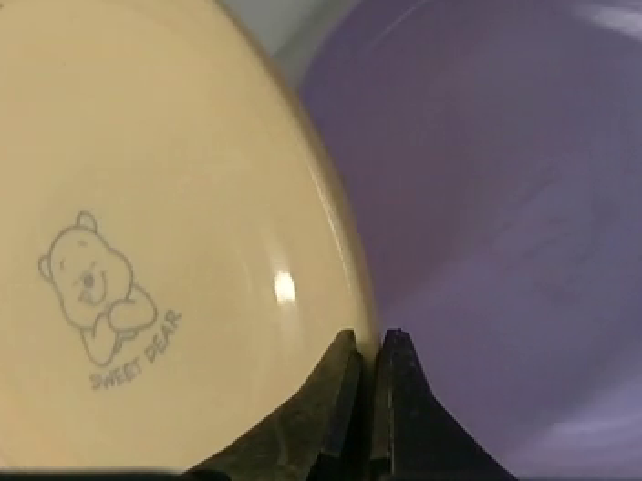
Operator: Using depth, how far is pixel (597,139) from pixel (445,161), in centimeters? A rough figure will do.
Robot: 6 centimeters
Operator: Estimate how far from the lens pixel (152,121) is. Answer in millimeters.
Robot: 179 millimeters
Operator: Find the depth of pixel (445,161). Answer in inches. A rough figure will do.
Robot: 11 inches
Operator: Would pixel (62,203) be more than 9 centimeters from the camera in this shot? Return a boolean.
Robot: true
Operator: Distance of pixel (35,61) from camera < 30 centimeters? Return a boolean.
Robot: true
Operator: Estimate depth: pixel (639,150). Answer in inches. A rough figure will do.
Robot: 10 inches
